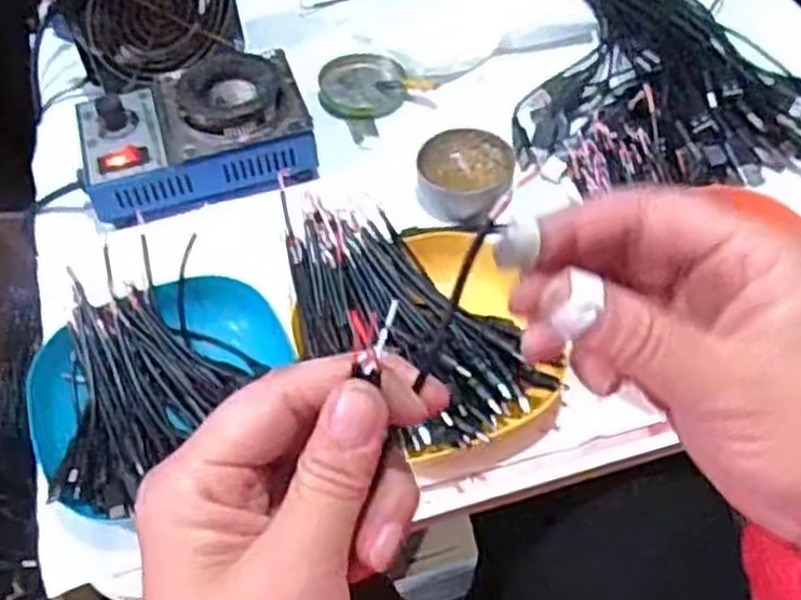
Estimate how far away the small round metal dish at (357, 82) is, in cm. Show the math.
Edge pixels: (318, 92), (407, 92)
True size: about 6.7 cm
Size in the image = 407 - 318 = 89 px
Focal length: about 850 px
Distance from the camera = focal length * true size / size in the image = 850 * 6.7 / 89 = 64.0 cm
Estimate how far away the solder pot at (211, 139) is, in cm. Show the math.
Edge pixels: (81, 180), (312, 121)
True size: about 16.2 cm
Size in the image = sqrt((312 - 81)^2 + (180 - 121)^2) = 238 px
Distance from the camera = focal length * true size / size in the image = 850 * 16.2 / 238 = 57.9 cm
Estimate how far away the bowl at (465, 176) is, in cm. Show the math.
Edge pixels: (417, 176), (513, 176)
True size: about 6.4 cm
Size in the image = 513 - 417 = 96 px
Distance from the camera = focal length * true size / size in the image = 850 * 6.4 / 96 = 56.7 cm
